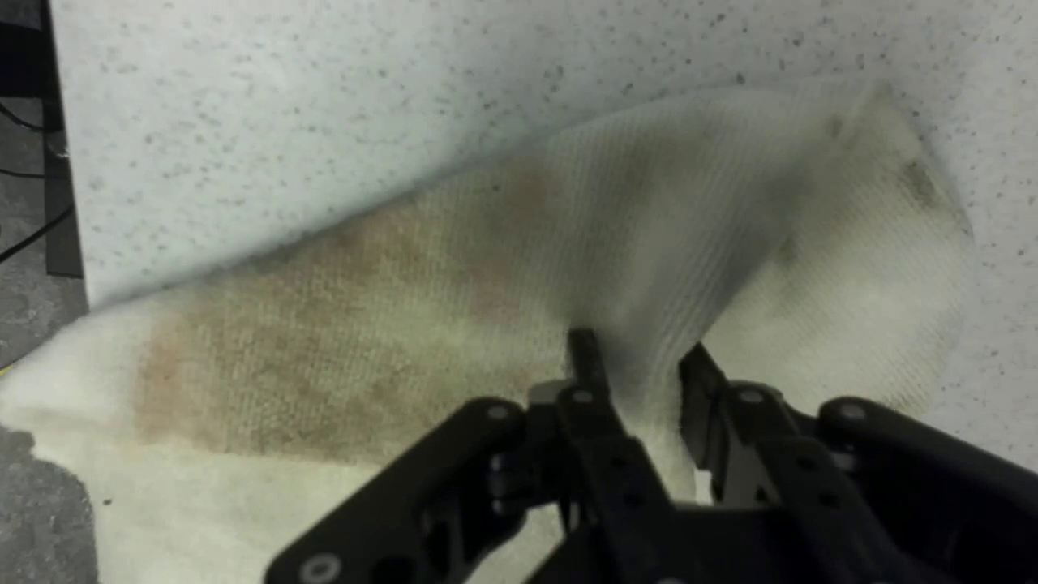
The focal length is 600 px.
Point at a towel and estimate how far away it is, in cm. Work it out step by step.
Pixel: (348, 357)
Edge pixels: (95, 519), (953, 189)
Span in the image = sqrt((953 - 95)**2 + (519 - 189)**2) = 919 px
Physical span ~ 25.3 cm
Depth = focal length * physical span / span in the image = 600 * 25.3 / 919 = 16.5 cm
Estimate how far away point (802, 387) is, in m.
0.174
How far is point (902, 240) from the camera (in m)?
0.166
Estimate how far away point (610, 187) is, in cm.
15.3
